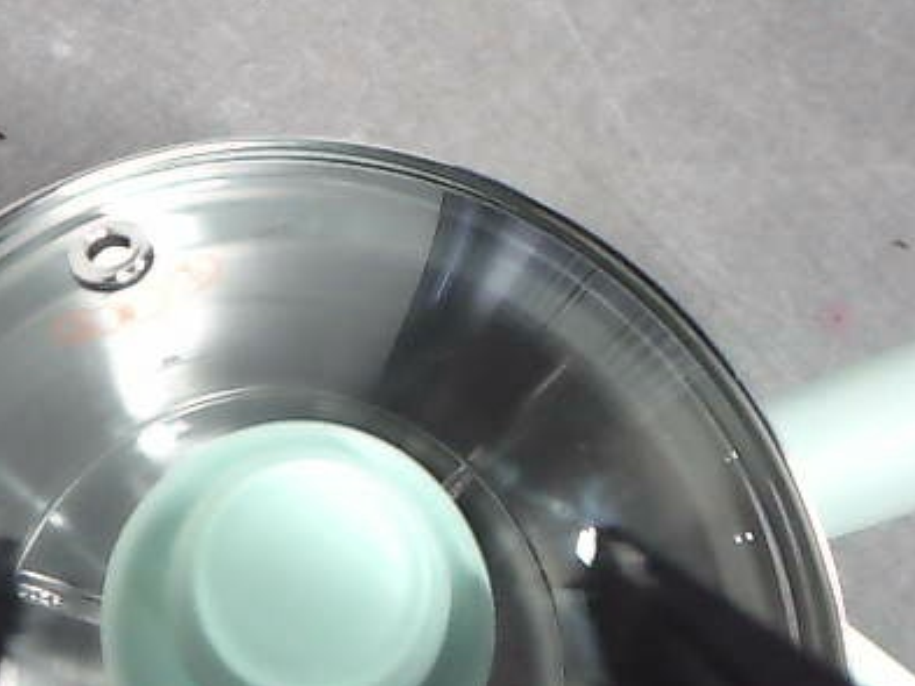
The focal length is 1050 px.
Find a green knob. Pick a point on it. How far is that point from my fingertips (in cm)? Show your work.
Where the fingertips would meet: pixel (312, 564), depth ≈ 12.3 cm
Green knob: pixel (301, 624), depth ≈ 11.2 cm
Forward = object depth - fingertip depth = 11.2 - 12.3 = -1.1 cm
Right of the fingertips ≈ -0.1 cm
Down from the fingertips ≈ 0.4 cm
Distance = √(forward² + right² + down²) = √((-1.1)² + (-0.1)² + 0.4²) = 1.2 cm
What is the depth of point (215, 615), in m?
0.112
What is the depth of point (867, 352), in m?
0.330
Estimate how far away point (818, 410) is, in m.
0.197
